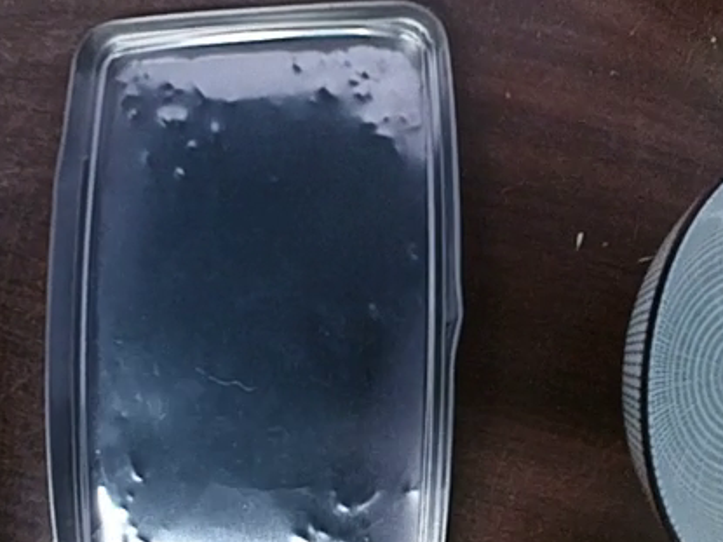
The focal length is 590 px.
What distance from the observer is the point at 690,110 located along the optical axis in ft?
0.579

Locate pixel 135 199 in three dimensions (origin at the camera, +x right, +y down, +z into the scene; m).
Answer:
(-0.071, -0.023, 0.176)

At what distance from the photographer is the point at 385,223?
174 mm

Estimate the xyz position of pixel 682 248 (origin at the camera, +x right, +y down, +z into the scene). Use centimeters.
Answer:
(6.9, -0.6, 11.5)

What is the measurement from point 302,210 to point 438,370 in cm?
6.2

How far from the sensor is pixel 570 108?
17.7 cm

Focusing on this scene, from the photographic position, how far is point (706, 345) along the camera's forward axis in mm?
153

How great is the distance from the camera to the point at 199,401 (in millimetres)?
169

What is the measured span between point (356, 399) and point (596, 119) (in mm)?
116

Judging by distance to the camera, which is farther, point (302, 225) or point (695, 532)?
point (302, 225)

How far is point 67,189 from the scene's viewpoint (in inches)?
6.93

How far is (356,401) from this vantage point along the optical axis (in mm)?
168

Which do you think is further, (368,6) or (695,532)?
(368,6)

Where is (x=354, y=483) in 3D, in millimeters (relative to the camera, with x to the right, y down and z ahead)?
(-1, 62, 166)

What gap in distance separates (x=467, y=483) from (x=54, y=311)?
0.456 feet

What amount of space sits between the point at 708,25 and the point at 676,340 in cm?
12.0

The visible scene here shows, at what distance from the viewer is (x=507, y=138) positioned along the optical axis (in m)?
0.176

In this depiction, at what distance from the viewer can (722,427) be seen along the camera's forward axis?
15.1 centimetres

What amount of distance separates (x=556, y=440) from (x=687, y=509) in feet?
0.157

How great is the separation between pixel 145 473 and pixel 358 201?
0.348 feet
